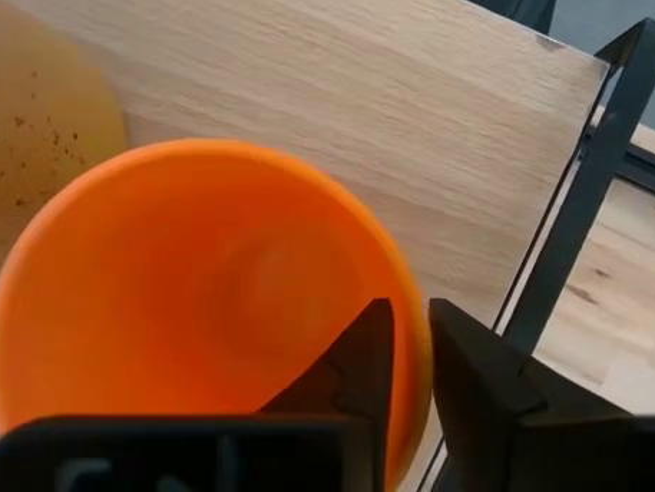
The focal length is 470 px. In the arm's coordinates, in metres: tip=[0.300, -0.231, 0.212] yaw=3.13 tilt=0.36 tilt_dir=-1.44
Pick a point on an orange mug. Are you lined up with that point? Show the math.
Orange mug: pixel (189, 306)
Going straight down, the gripper lands at: (408, 285)
Offset right in the picture ≈ -0.070 m
Offset up in the picture ≈ -0.004 m
Picture right, in the arm's axes = (cos(yaw), sin(yaw)) = (cos(3.13), sin(3.13)) = (-1.000, 0.012)
Picture up, in the arm's axes = (-sin(yaw), cos(yaw)) = (-0.012, -1.000)
Move = offset right × picture right + offset up × picture up = -0.070 × (-1.000, 0.012) + (-0.004) × (-0.012, -1.000) = (0.070, 0.003) m
Goal = tip + move = (0.300, -0.231) + (0.070, 0.003) = (0.370, -0.228) m
Distance to move = √(0.070² + 0.003²) = 0.070 m
Lined up (within 0.02 m)? 0.070 ≥ 0.02, so no
